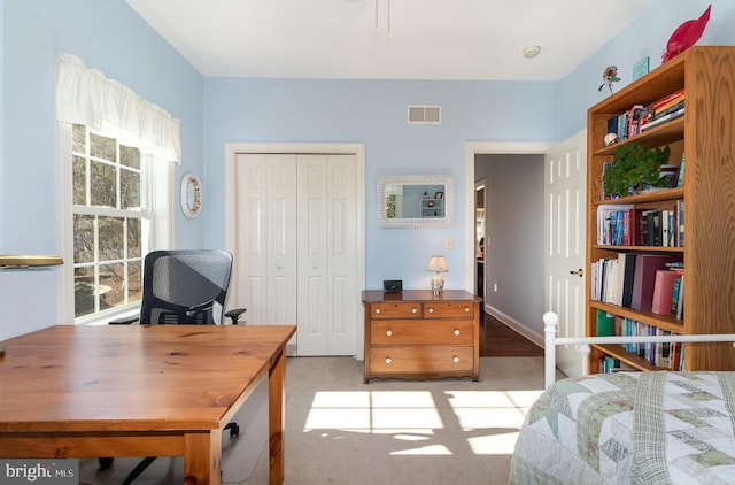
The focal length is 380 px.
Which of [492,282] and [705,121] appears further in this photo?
[492,282]

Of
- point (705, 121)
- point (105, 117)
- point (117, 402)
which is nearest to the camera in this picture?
point (117, 402)

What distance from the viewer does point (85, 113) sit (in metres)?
1.93

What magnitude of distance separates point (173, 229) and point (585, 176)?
3192 millimetres

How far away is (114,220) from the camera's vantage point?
245cm

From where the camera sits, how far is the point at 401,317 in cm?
303

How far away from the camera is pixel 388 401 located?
269cm

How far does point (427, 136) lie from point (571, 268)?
5.57 ft

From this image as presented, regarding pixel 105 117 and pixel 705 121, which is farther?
pixel 105 117

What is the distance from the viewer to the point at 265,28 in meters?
2.69

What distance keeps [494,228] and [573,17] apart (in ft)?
11.5

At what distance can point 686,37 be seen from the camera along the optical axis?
1.86 meters

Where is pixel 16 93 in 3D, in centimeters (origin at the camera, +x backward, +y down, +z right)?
(-163, -64, -152)

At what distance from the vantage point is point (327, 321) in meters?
3.67

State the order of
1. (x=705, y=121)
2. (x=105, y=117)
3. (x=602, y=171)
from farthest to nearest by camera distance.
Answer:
(x=602, y=171) > (x=105, y=117) > (x=705, y=121)

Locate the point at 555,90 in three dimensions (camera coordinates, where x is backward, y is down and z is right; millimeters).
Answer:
(-3561, -1438, 1775)

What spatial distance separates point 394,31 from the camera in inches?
107

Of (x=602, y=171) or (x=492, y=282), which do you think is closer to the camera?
(x=602, y=171)

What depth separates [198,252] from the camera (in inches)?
86.8

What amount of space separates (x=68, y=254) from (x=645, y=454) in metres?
2.46

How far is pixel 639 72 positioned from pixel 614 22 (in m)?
0.51

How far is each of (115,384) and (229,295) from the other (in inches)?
102

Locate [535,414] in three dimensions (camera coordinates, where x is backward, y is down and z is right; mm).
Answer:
(-1266, 577, 565)
